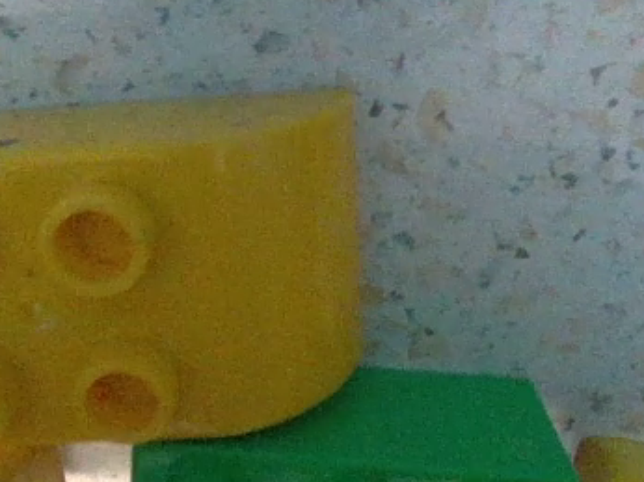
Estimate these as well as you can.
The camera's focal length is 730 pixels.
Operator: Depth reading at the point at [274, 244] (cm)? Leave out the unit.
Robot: 7.0
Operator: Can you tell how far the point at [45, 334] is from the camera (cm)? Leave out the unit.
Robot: 7.0
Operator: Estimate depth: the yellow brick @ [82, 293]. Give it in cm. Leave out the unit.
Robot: 6.6
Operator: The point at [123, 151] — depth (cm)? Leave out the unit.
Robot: 6.4
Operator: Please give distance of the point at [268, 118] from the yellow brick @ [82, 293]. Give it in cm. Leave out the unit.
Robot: 2.4
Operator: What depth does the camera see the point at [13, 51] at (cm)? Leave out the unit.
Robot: 7.8
